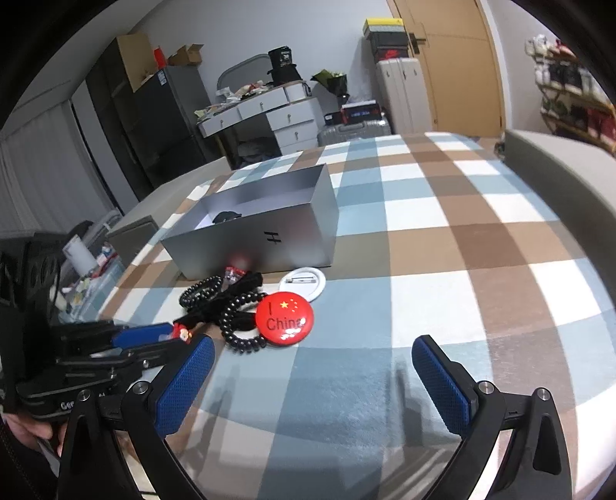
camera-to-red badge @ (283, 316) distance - 6.4 inches
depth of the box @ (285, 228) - 7.3 inches
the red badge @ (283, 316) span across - 1.6 inches
